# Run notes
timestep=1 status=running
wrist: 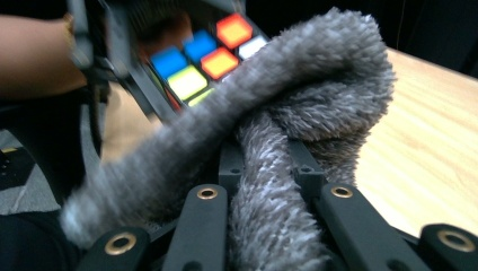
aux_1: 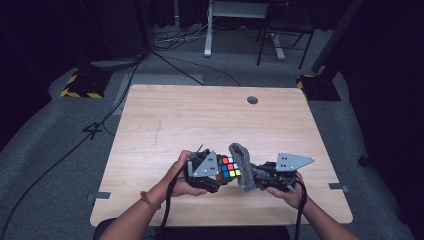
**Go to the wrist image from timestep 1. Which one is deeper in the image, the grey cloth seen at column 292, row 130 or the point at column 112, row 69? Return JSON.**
{"value": "point at column 112, row 69"}

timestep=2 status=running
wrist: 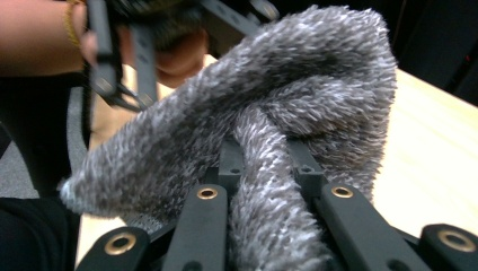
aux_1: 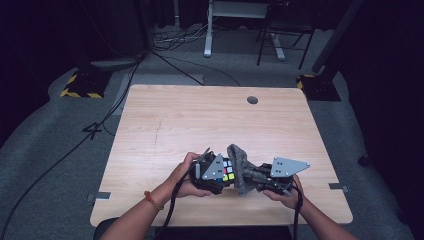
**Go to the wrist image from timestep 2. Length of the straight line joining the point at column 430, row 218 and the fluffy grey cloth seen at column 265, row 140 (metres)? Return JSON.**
{"value_m": 0.247}

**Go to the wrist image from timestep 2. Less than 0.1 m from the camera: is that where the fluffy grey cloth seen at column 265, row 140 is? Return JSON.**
{"value": true}

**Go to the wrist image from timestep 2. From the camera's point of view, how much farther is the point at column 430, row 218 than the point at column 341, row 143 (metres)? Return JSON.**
{"value_m": 0.143}

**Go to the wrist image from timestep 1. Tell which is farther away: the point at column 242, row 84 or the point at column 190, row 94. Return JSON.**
{"value": "point at column 190, row 94"}

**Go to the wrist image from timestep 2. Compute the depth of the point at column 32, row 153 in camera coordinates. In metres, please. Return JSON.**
{"value_m": 0.366}

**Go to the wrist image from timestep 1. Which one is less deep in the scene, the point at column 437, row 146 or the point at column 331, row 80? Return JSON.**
{"value": "point at column 331, row 80"}

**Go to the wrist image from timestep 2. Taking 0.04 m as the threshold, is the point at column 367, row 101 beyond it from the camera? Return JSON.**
{"value": true}

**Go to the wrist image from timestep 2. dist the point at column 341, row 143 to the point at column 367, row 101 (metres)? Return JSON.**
{"value_m": 0.017}

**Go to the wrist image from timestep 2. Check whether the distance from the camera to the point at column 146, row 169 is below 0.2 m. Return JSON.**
{"value": true}

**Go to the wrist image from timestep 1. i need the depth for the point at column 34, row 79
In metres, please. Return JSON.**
{"value_m": 0.264}

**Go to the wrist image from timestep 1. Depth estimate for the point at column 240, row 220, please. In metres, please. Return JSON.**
{"value_m": 0.067}

